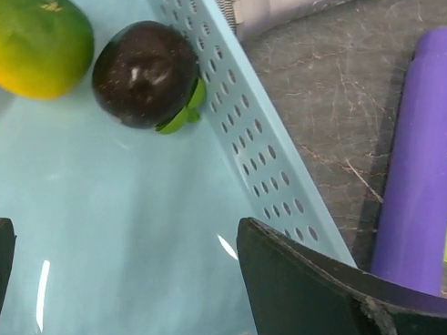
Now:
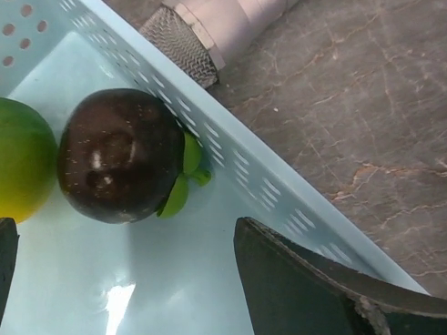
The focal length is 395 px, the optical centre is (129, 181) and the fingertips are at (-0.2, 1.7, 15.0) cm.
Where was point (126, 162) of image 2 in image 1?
[159, 80]
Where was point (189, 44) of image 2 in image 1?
[226, 14]
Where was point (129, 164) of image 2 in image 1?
[160, 82]
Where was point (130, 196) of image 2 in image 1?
[150, 106]
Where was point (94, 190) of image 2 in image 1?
[129, 91]
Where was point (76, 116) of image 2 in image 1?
[131, 32]
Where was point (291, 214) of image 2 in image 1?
[256, 154]
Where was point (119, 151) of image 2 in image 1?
[158, 70]
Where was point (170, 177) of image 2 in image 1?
[180, 105]
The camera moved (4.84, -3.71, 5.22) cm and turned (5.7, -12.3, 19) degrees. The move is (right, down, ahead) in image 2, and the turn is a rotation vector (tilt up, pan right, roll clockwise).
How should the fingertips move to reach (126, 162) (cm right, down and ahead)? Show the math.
In image 1: (159, 80)
Lens distortion: small
Corrected for the turn = (159, 80) rotated by (-5.7, 12.3, -19) degrees = (215, 100)
Shift in x = 215 − 126 = 89 px
Pixels from centre = 215 − 129 = 86 px
Depth = (focal length × move right − pixels from centre × move ahead) / shift = (395 × 4.84 − 86 × 5.22) / 89 = (1911.8 − 448.92) / 89 = 1462.88 / 89 = 16.4 cm
Right of the camera = (x − centre x) × depth / focal length = (126 − 129) × 16.4 / 395 = -0.1 cm
Down from the camera = (y − centre y) × depth / focal length = (162 − 181) × 16.4 / 395 = -0.8 cm
From the fingertips = (right, down, depth) − fingertips = (-0.1, -0.8, 16.4) − (-0.2, 1.7, 15.0) = (0.1, -2.5, 1.4) cm
If I closed now, would that point be between the fingertips? no
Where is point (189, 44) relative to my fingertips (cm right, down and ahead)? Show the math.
In image 1: (226, 14)
Lens distortion: small
Corrected for the turn = (226, 14) rotated by (-5.7, 12.3, -19) degrees = (258, 13)
Shift in x = 258 − 189 = 69 px
Pixels from centre = 258 − 129 = 129 px
Depth = (focal length × move right − pixels from centre × move ahead) / shift = (395 × 4.84 − 129 × 5.22) / 69 = (1911.8 − 673.38) / 69 = 1238.42 / 69 = 17.9 cm
Right of the camera = (x − centre x) × depth / focal length = (189 − 129) × 17.9 / 395 = 2.7 cm
Down from the camera = (y − centre y) × depth / focal length = (44 − 181) × 17.9 / 395 = -6.2 cm
From the fingertips = (right, down, depth) − fingertips = (2.7, -6.2, 17.9) − (-0.2, 1.7, 15.0) = (2.9, -7.9, 2.9) cm
If I closed now, would that point be between the fingertips? no
